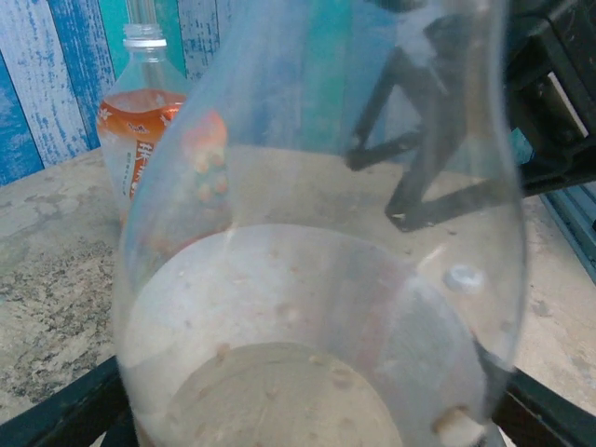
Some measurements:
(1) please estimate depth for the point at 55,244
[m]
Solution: I'd say 0.370 meters.
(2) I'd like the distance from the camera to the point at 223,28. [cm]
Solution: I'd say 66.0 centimeters.
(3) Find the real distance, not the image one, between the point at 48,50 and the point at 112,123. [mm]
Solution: They're about 374 millimeters apart.
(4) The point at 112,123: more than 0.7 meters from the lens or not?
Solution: no
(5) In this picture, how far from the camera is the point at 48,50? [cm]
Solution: Its depth is about 54.0 centimeters.
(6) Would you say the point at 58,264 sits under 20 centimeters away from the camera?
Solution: no
